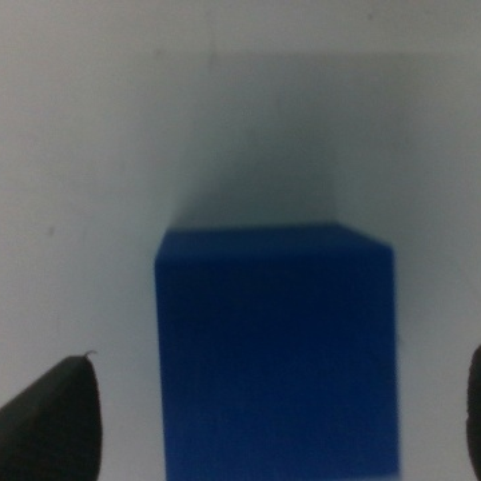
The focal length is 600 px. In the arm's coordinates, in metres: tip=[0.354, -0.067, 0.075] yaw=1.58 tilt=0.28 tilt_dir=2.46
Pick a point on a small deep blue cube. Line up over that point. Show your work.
Small deep blue cube: pixel (277, 293)
Where the gripper would land: (268, 370)
Offset right in the image ≈ 0.002 m
Offset up in the image ≈ 0.017 m
Image right, in the arm's axes = (cos(yaw), sin(yaw)) = (cos(1.58), sin(1.58)) = (-0.009, 1.000)
Image up, in the arm's axes = (-sin(yaw), cos(yaw)) = (-1.000, -0.009)
Move = offset right × image right + offset up × image up = 0.002 × (-0.009, 1.000) + 0.017 × (-1.000, -0.009) = (-0.017, 0.002) m
New position = tip + move = (0.354, -0.067) + (-0.017, 0.002) = (0.337, -0.065) m
Distance to move = √((-0.017)² + 0.002²) = 0.017 m
Lined up already (within 0.02 m)? 0.017 < 0.02, so yes
